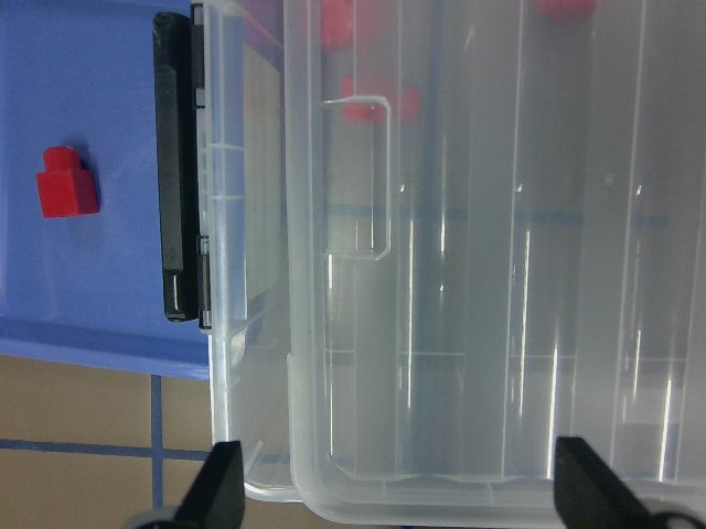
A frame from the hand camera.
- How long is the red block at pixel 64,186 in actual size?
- ~59 mm.
